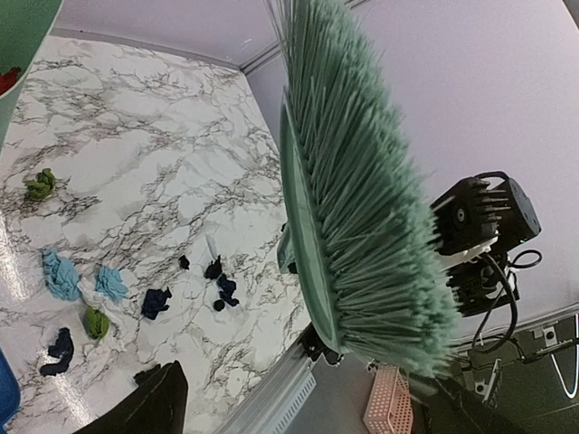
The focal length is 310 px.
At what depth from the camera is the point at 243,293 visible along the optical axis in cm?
55.4

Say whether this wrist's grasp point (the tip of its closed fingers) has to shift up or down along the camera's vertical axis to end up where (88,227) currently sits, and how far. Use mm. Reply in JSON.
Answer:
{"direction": "up", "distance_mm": 47}

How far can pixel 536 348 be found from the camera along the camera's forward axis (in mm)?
617

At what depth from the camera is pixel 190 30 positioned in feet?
1.90

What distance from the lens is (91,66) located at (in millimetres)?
403

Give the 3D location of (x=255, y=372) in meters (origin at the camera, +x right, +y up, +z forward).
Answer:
(-0.071, -0.270, 0.502)

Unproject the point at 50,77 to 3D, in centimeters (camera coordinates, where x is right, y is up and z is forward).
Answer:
(-38.1, 22.6, 33.0)

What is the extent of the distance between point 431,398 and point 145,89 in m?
0.62

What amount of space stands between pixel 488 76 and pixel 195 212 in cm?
75.5

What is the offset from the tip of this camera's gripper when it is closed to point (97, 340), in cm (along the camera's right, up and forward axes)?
(-24.3, -9.0, 20.8)

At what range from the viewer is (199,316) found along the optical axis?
1.488 ft

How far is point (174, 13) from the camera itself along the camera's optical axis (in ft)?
1.64

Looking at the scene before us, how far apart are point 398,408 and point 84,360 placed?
81.7cm

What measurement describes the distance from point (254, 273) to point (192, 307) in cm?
17.4

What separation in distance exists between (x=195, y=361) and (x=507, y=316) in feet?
2.72

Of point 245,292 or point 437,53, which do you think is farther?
point 437,53

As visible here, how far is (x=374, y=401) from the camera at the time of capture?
77.7 cm

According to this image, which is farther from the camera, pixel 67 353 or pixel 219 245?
pixel 219 245

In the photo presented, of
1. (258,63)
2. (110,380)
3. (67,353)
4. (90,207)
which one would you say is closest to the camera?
(67,353)

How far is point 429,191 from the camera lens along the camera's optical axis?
2.454ft

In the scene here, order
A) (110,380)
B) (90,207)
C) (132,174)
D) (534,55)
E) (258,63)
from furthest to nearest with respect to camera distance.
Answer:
1. (258,63)
2. (534,55)
3. (132,174)
4. (90,207)
5. (110,380)

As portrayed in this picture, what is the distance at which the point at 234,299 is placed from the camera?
0.51 m

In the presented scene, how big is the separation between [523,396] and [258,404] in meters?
0.69

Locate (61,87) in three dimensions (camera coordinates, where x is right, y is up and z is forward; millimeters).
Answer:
(-364, 212, 347)

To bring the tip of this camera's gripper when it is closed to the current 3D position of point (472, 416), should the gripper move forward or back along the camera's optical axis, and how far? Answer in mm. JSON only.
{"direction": "back", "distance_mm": 35}

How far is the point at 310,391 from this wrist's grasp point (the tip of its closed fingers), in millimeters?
608
